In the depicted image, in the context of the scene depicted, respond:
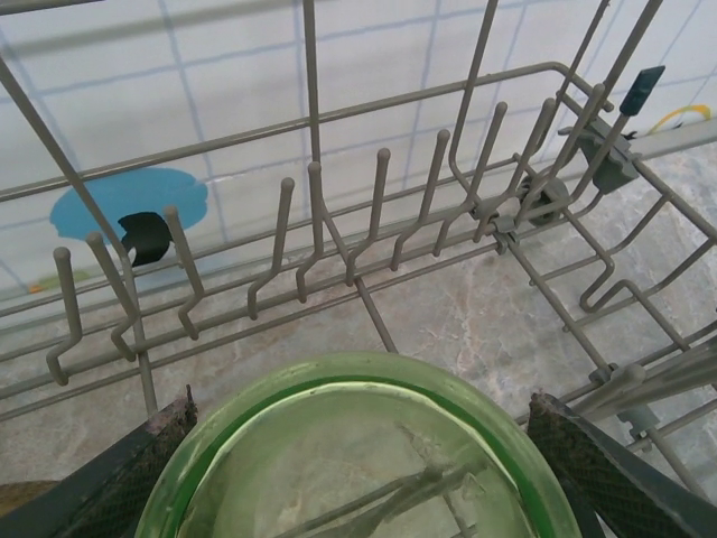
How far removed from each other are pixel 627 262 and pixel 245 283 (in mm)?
249

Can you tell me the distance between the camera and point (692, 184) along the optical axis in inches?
13.22

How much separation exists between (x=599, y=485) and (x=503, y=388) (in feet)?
0.578

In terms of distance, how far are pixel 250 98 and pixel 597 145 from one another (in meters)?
0.188

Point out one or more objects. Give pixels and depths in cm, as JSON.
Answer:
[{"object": "pale green cup", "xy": [359, 450], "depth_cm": 8.8}]

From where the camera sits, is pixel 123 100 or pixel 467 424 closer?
pixel 467 424

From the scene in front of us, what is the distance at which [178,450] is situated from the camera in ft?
0.282

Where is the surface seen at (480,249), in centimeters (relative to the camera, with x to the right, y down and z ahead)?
(7.4, -1.3, 26.6)

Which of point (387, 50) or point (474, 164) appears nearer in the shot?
point (387, 50)

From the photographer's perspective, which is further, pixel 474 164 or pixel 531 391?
pixel 474 164

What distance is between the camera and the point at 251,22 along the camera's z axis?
0.210m

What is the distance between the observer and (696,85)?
0.373 metres

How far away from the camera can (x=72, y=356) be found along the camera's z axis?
24.1cm

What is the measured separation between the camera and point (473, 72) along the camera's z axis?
230 millimetres

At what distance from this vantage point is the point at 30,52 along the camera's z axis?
0.187 meters

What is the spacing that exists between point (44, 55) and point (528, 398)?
284 mm

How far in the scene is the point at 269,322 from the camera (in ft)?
0.835

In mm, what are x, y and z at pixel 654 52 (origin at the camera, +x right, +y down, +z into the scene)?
(222, -163, 323)
